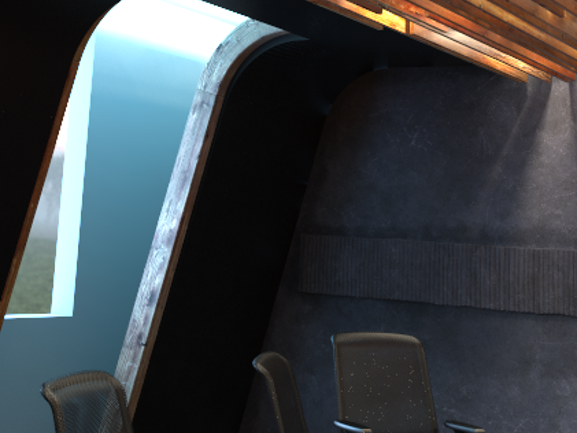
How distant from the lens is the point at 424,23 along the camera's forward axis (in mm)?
6864

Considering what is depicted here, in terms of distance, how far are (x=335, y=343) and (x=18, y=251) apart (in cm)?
192

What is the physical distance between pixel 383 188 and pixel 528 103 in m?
1.32

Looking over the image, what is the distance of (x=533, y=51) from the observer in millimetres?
7509

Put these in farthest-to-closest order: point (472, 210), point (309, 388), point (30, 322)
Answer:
point (309, 388) > point (472, 210) > point (30, 322)

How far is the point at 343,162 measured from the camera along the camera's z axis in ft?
32.2

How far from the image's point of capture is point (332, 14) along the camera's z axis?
7251 mm

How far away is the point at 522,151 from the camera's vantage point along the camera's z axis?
9115 mm

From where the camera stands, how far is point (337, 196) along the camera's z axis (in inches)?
387

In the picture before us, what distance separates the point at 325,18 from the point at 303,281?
3036mm

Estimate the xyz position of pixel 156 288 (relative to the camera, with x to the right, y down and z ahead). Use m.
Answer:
(-0.92, 0.49, 8.63)

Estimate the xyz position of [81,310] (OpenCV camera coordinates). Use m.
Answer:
(-1.53, 0.68, 9.16)

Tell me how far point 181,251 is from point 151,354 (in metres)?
0.73

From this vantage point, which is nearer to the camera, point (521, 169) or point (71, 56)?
point (71, 56)

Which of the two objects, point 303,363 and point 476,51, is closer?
point 476,51

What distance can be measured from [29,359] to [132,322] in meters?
0.75

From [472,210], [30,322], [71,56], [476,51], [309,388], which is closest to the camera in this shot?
[71,56]

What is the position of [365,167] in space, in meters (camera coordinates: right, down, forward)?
(0.60, -0.39, 9.72)

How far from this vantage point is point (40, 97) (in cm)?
686

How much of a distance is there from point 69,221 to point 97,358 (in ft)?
3.43

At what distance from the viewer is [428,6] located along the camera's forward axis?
6.36m

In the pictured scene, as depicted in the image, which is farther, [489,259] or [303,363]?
[303,363]

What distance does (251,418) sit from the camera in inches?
399
